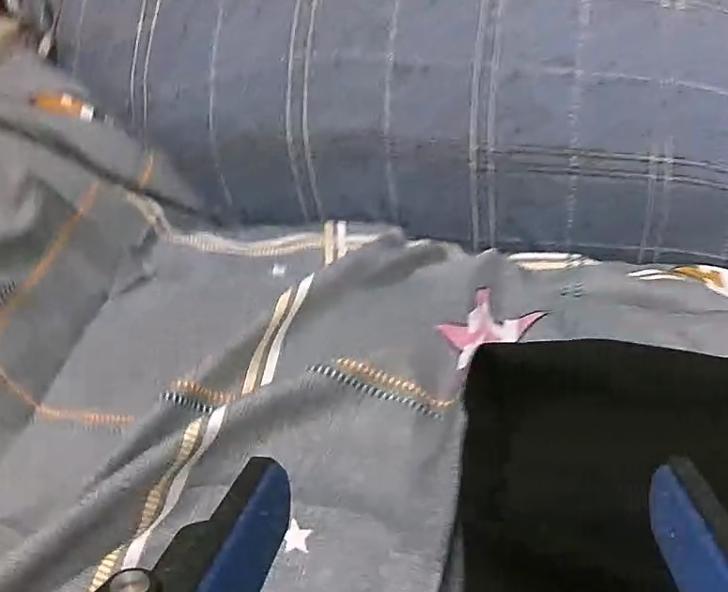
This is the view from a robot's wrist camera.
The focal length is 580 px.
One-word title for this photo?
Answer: Bedding
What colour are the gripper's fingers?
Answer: The gripper's fingers are blue and black.
The grey patterned bedsheet at (100,384) or the point at (594,465): which one is farther away from the camera?
Answer: That would be the grey patterned bedsheet.
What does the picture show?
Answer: A gripper is over a grey patterned sheet with a black item on it, in front of a blue-grey plaid cushion or pillow.
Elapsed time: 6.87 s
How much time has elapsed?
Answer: 6.87 seconds
What is the Euclidean distance between the point at (594,465) and the blue plaid pillow at (522,27)? Roughly is fine.
Answer: It comes to 14 inches.
For the log: distance between the grey patterned bedsheet at (100,384) and the spot at pixel (557,108)? Roughly is fine.
Answer: About 16 inches, straight-line.
